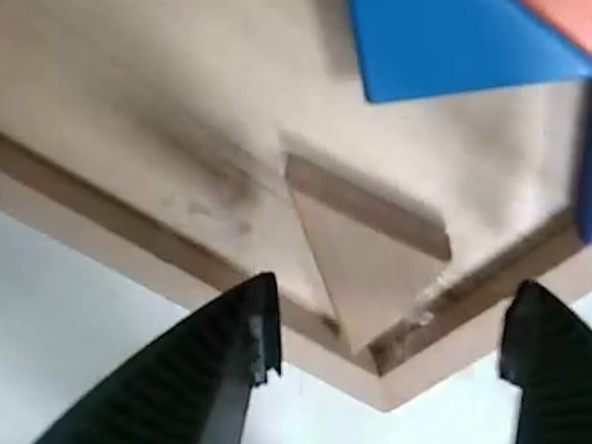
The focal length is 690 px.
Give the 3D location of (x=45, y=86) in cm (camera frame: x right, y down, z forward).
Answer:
(-4.2, -2.3, 11.6)

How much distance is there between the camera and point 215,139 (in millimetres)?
119

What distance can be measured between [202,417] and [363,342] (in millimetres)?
56

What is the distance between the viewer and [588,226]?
0.11m

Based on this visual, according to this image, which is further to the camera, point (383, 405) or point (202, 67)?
point (383, 405)

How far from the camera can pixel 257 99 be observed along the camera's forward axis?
0.371ft

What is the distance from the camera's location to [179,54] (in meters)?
0.11

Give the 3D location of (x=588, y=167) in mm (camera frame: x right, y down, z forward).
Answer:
(47, -9, 109)

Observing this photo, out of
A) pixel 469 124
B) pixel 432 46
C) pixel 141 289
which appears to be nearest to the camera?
pixel 432 46

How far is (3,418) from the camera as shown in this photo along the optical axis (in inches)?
7.74

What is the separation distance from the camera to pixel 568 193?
11.9 cm

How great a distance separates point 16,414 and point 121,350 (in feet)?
0.16

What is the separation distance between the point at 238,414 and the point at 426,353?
4.9cm

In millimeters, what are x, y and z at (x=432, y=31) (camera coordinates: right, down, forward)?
(18, -25, 90)

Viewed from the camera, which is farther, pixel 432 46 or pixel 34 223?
pixel 34 223

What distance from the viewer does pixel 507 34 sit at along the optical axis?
0.291ft

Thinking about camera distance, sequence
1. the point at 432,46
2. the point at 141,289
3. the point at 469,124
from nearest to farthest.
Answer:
1. the point at 432,46
2. the point at 469,124
3. the point at 141,289

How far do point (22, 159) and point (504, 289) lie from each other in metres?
0.09

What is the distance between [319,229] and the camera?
123 mm

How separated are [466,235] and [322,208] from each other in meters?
0.03

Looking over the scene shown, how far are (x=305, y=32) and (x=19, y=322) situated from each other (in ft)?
0.34

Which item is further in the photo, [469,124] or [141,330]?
[141,330]

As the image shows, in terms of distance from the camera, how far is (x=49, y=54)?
0.366ft
